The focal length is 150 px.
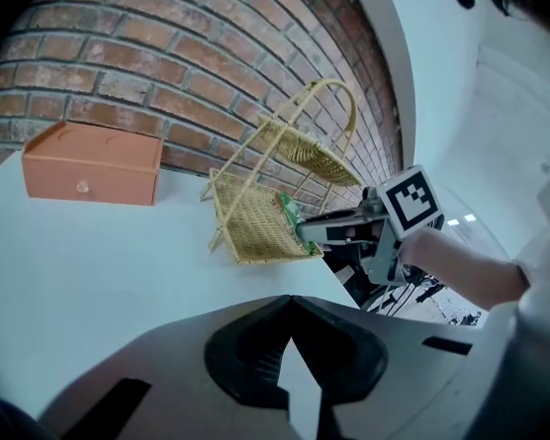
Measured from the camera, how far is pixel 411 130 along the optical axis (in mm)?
531

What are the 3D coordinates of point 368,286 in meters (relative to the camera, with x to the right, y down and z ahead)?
(0.515, 0.370, 0.693)

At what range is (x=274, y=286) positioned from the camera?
9.91 inches

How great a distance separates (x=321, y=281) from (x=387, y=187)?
273 mm

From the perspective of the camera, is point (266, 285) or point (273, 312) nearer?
point (273, 312)

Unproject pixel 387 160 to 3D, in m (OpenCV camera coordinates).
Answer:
(0.792, -0.432, 0.859)

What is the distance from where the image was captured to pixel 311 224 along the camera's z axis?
8.35 inches

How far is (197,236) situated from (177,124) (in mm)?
261

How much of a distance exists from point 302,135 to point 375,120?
0.68 meters

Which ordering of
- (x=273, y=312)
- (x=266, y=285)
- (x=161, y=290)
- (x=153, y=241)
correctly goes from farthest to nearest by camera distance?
(x=266, y=285)
(x=153, y=241)
(x=161, y=290)
(x=273, y=312)

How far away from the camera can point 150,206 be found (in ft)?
0.74

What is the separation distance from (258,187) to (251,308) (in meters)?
0.37

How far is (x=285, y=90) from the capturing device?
324mm

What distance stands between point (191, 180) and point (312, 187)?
50.8 centimetres

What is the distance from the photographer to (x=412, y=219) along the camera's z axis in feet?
0.42

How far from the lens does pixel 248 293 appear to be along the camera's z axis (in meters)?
0.21

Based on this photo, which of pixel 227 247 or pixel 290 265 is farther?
pixel 290 265

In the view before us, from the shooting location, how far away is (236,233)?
0.900 feet

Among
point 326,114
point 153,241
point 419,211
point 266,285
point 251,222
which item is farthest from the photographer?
point 326,114

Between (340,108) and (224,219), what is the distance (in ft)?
1.79

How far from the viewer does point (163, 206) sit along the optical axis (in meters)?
0.24

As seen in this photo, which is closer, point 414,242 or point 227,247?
point 414,242

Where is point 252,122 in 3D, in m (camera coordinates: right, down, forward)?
(-0.062, -0.259, 0.355)
